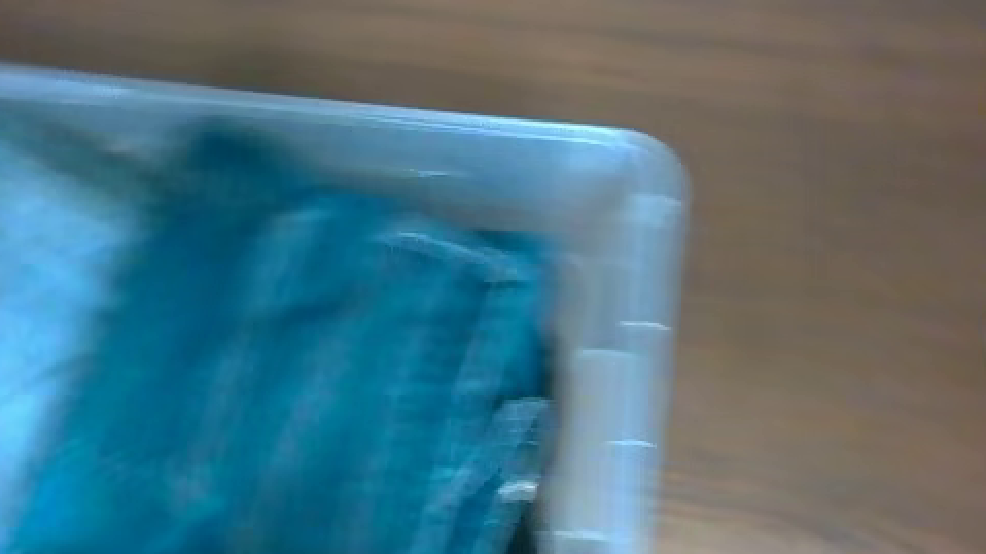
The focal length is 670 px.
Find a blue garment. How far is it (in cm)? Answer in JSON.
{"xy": [289, 474], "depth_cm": 30.5}
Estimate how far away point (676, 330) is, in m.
0.424
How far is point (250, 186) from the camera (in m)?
0.301
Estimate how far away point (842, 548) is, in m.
0.401
